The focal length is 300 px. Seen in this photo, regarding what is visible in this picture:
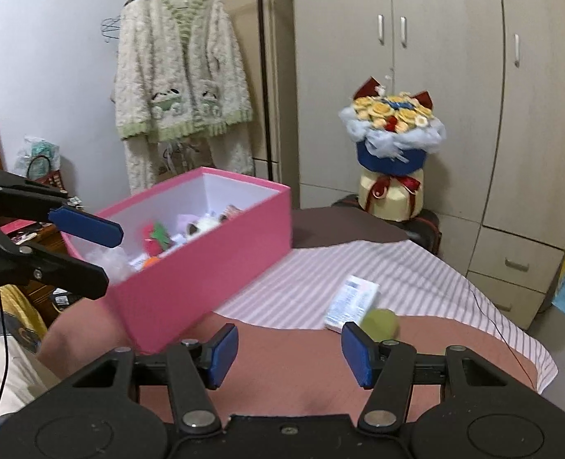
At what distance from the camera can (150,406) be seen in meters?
0.254

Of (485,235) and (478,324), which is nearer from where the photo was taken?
(478,324)

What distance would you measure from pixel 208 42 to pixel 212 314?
43.72 inches

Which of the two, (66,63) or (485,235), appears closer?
(485,235)

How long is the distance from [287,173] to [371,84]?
0.697 m

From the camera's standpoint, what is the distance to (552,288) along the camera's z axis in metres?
0.776

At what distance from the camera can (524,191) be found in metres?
0.742

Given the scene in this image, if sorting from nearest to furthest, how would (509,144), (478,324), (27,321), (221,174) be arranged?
1. (478,324)
2. (221,174)
3. (509,144)
4. (27,321)

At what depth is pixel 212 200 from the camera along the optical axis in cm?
57.5

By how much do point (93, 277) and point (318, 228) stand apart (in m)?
0.455

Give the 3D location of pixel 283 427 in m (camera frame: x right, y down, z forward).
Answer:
(0.000, 0.039, 0.052)

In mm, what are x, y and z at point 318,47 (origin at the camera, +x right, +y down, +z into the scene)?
(119, -634, 923)

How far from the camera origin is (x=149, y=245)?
0.458 m

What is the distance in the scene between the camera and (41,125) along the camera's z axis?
1103 millimetres

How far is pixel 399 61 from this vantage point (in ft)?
2.648

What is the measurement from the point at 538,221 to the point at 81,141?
78.48 inches

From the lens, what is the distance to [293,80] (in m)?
1.248

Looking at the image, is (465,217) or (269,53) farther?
(269,53)

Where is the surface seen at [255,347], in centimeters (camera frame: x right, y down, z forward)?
(-3.1, 13.2, 32.6)

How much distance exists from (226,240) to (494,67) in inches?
35.12

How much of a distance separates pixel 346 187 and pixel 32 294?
4.522 ft

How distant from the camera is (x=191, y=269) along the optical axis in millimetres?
332

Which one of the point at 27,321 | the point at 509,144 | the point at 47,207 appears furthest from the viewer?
the point at 27,321
